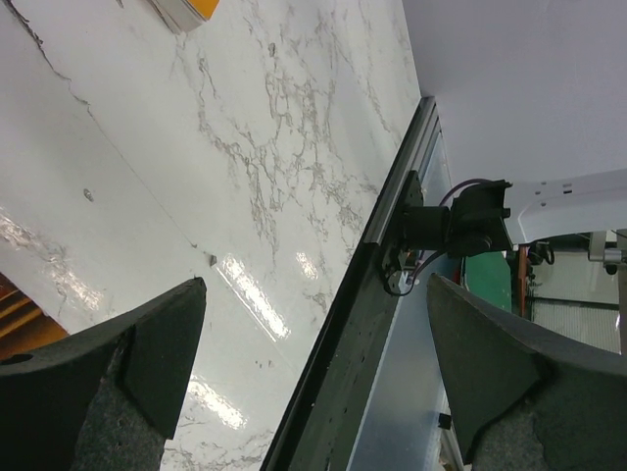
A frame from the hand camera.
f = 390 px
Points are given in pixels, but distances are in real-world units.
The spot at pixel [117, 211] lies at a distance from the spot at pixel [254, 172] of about 112 millimetres.
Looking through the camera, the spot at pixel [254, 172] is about 286 millimetres away.
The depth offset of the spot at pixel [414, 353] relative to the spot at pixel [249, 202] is 355 millimetres.
